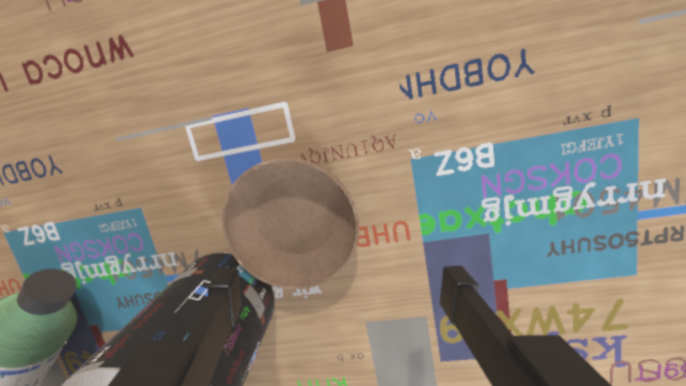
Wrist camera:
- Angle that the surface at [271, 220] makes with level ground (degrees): 0
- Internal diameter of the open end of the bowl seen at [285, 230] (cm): 8.4
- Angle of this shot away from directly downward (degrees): 17
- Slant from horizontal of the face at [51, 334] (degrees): 74
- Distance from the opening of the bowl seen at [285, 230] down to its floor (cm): 1.8
